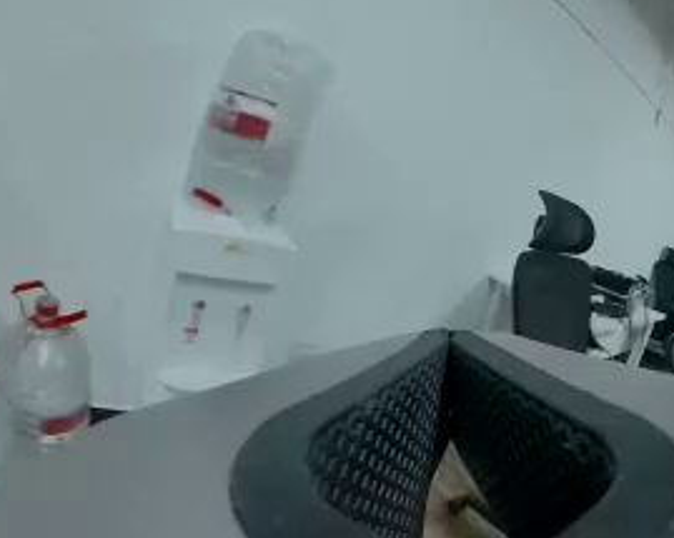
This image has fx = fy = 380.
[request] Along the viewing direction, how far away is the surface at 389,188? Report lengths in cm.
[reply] The surface at 389,188 sits about 135.8 cm away.
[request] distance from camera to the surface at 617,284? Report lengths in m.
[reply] It's roughly 1.493 m from the lens.
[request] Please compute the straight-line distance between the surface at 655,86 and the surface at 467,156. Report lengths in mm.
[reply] Somewhere around 2010 mm.
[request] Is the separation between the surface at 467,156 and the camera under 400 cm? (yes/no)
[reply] Yes
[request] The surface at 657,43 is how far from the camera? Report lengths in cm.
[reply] 175.8 cm.
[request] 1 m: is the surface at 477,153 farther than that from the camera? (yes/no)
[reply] Yes
